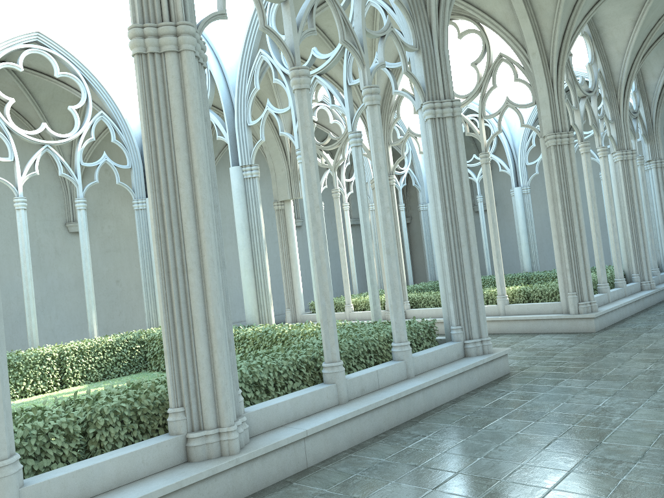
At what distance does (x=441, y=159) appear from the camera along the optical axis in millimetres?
8323

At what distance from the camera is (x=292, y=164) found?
17180 mm

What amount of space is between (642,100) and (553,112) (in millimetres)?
7865

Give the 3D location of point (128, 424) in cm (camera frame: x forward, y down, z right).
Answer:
(494, 151, -175)

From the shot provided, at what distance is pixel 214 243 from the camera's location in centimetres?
494

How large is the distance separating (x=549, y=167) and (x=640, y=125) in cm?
754

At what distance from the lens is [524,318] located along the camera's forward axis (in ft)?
40.1

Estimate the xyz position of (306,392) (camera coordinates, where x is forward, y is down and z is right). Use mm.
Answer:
(5873, 1467, -262)

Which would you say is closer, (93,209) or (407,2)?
(407,2)

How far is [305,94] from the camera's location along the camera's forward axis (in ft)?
20.8

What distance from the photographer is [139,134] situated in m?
14.6

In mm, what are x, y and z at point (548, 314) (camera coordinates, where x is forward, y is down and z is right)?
(12073, 1382, 4554)

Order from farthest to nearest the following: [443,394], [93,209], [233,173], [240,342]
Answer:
[93,209] → [233,173] → [240,342] → [443,394]

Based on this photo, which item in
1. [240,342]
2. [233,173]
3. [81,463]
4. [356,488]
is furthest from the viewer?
[233,173]

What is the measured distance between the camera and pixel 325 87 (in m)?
9.97

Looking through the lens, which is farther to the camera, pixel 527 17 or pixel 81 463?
pixel 527 17

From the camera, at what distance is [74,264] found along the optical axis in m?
16.9

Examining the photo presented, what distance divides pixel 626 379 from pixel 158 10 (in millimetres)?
6821

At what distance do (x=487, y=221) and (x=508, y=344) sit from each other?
54.3ft

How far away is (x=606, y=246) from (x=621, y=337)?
1436cm

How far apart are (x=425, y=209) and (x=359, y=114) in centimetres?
1422

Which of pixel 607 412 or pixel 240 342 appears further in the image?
pixel 240 342

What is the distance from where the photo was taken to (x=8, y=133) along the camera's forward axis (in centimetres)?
1203
